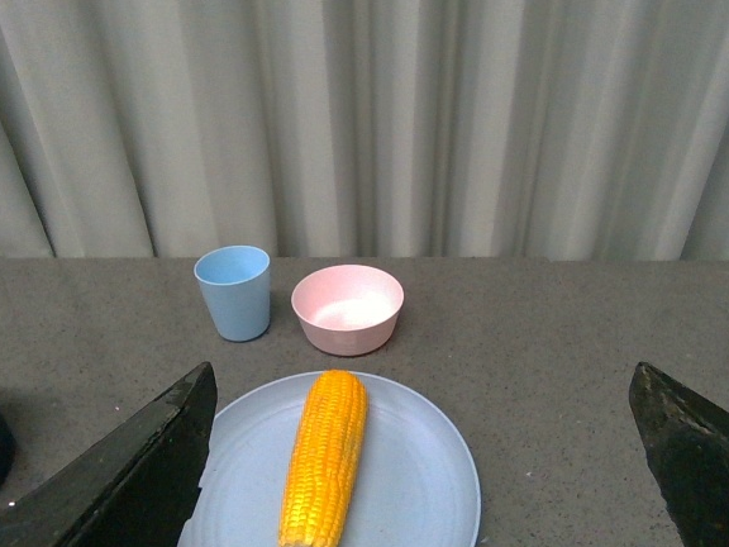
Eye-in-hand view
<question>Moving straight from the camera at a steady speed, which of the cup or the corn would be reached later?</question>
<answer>The cup</answer>
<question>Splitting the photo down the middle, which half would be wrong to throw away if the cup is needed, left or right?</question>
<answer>Left</answer>
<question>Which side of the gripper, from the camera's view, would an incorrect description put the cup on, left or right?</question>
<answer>Right</answer>
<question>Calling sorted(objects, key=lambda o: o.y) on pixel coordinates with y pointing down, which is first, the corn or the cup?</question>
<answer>The cup</answer>
